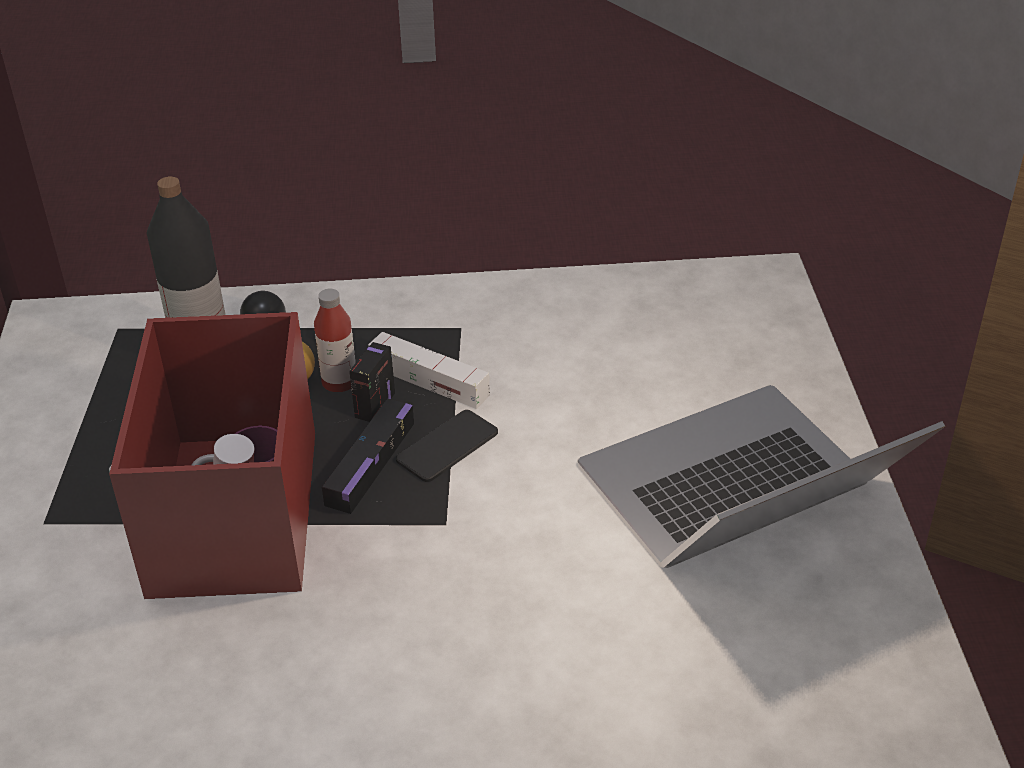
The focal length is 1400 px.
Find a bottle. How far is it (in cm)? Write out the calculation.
Position in the image: (183, 256)
Opposite edges: (151, 254), (211, 242)
Apparent size = sqrt((211 - 151)**2 + (254 - 242)**2) = 61 px
Physical size ~ 8.5 cm
Depth = focal length * physical size / apparent size = 1400 * 8.5 / 61 = 195.1 cm
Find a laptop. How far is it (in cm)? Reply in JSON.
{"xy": [728, 473], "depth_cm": 192.8}
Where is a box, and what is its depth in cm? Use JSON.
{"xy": [437, 372], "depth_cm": 205.6}
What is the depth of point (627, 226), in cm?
373.3
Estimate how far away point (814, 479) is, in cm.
166.6
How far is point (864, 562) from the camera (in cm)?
181.5
